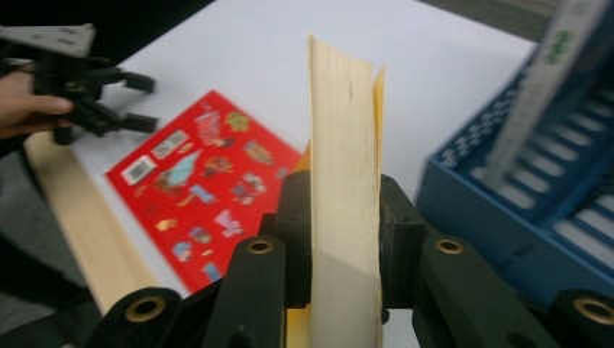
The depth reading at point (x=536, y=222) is 10.9 inches.
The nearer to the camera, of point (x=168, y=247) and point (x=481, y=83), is point (x=168, y=247).
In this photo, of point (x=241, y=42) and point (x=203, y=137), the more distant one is point (x=241, y=42).
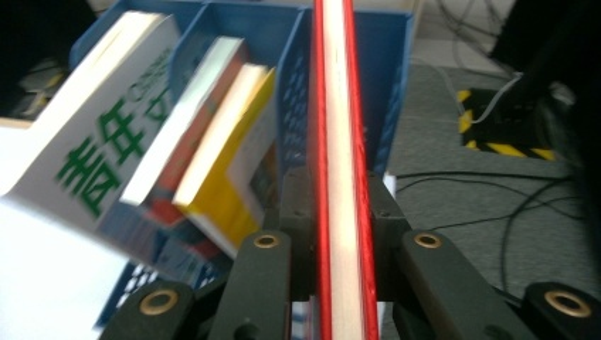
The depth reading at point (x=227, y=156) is 9.8 inches.
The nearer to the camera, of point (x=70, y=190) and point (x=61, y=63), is point (x=70, y=190).
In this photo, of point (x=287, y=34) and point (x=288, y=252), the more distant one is point (x=287, y=34).
